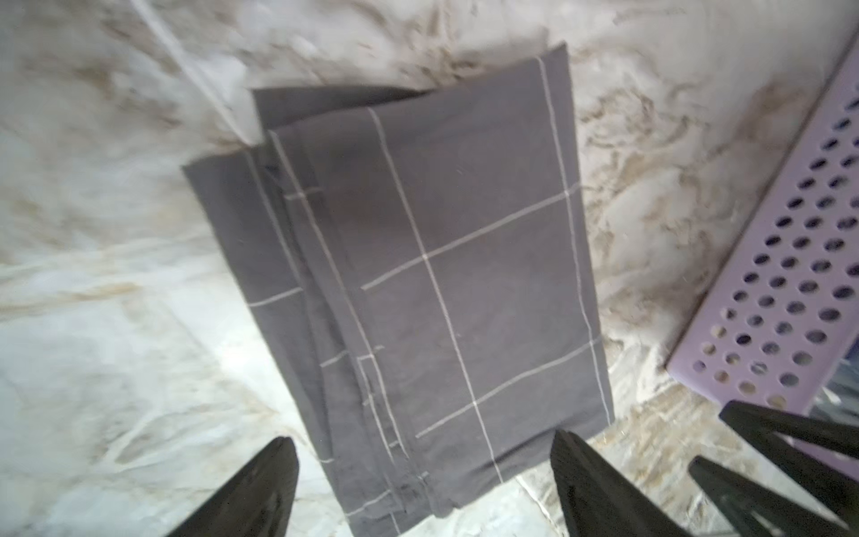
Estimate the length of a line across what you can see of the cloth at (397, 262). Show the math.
Physical size ≈ 25.9 cm
Opposite edges: (372, 87), (434, 514)
Size in pixels = √((434 - 372)² + (514 - 87)²) = 431 px
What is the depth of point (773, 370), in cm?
20.0
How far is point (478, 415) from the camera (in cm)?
20.8
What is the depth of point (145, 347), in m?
0.151
